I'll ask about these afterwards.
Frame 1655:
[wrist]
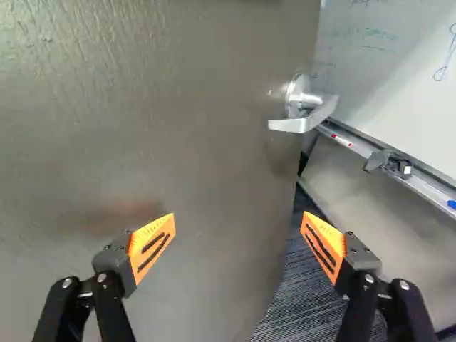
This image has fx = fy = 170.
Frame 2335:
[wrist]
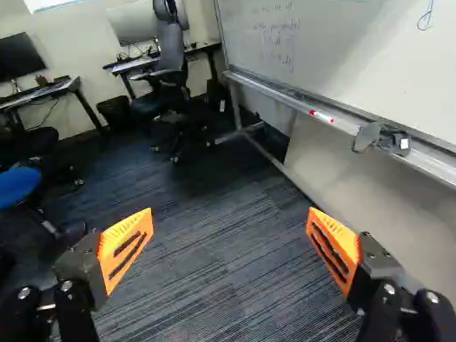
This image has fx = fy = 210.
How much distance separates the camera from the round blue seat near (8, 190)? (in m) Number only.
1.050
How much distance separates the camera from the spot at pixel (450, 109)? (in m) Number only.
0.477
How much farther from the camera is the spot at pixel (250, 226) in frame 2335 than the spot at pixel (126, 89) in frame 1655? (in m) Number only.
1.145
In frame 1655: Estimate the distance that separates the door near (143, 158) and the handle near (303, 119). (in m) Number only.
0.207
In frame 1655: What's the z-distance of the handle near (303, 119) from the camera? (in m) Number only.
0.237
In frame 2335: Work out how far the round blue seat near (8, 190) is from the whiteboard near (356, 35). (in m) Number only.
1.690
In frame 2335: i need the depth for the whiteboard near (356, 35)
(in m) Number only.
0.618
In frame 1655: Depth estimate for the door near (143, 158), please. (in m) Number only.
0.150
